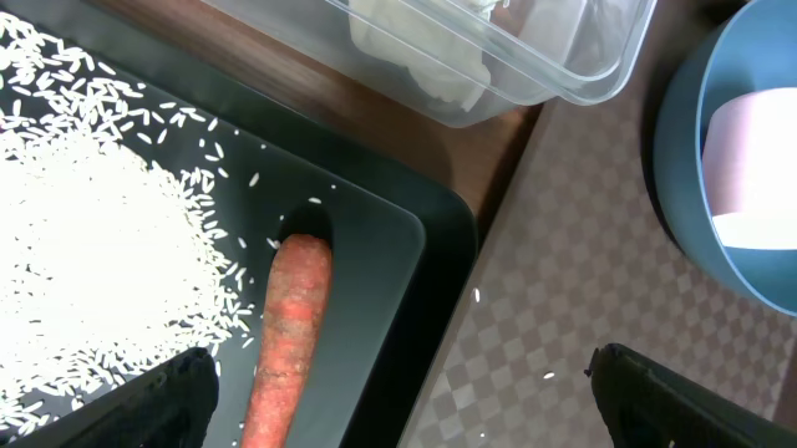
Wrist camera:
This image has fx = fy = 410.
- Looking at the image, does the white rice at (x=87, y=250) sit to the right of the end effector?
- no
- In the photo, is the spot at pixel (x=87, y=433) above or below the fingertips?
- below
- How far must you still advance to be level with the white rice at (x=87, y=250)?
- approx. 7.7 cm
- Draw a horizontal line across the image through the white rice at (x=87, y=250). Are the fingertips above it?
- no
